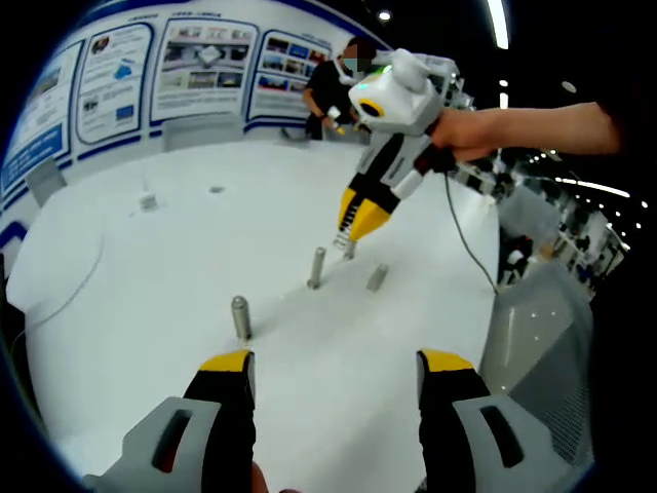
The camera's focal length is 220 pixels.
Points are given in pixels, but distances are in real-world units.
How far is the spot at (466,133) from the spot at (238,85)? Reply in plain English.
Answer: As the crow flies, the spot at (466,133) to the spot at (238,85) is 89.4 in.
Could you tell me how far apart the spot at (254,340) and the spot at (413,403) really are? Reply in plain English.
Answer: Straight-line distance, the spot at (254,340) to the spot at (413,403): 6.9 in.
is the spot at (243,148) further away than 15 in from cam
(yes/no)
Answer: Yes.
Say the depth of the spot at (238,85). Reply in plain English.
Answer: From where the picture was taken, the spot at (238,85) is about 59.9 in away.
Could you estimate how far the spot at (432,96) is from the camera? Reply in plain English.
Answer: The spot at (432,96) has a depth from the camera of 5.9 in.
